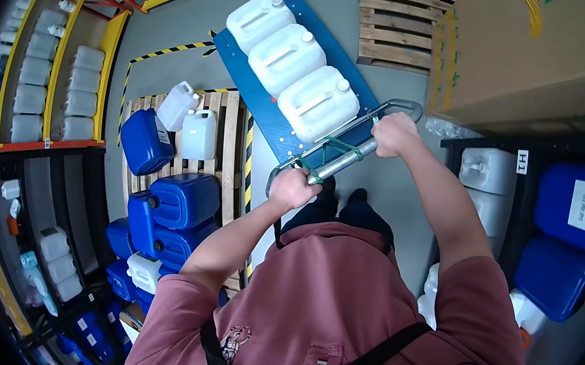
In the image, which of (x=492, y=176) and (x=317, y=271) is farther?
(x=492, y=176)

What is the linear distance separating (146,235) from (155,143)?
58.7 centimetres

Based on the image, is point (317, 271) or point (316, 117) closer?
point (317, 271)

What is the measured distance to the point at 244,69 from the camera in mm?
1211

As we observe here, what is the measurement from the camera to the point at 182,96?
122.1 cm

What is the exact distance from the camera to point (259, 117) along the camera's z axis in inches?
49.13

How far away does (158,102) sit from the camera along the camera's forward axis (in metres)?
1.39

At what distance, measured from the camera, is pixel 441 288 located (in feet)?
0.72

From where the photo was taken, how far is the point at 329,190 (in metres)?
1.30

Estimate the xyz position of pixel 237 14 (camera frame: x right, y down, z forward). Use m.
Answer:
(-0.264, -0.729, 0.773)

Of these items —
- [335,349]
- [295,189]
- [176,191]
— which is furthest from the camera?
[176,191]

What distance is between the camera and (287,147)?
1237 mm

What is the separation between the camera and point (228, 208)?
54.39 inches

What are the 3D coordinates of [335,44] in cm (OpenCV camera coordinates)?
(23.6, -79.5, 111.0)

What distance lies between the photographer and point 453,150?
3.513 ft

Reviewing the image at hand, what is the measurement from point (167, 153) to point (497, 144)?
1840 millimetres

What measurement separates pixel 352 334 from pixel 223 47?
5.138 ft

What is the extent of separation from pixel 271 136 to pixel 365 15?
39.26 inches

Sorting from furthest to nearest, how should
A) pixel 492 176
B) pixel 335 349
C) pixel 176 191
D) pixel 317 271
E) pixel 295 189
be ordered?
pixel 176 191, pixel 492 176, pixel 295 189, pixel 317 271, pixel 335 349

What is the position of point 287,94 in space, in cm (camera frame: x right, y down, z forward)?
(-2.3, -32.5, 79.5)

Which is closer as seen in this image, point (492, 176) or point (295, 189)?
point (295, 189)

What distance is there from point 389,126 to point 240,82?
1076 millimetres

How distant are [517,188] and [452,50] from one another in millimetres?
735
